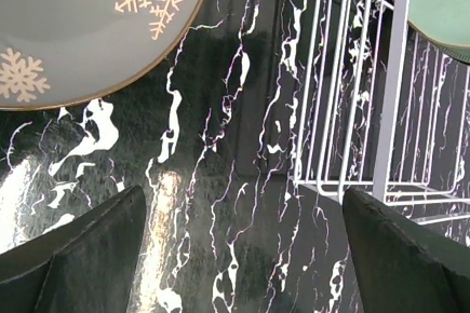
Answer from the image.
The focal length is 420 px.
Would lining up on the rack at (x=340, y=139) mean heading right?

yes

Tell me how much farther the gripper must advance to line up with the rack at (x=340, y=139). Measure in inches. Spell it out.

eight inches

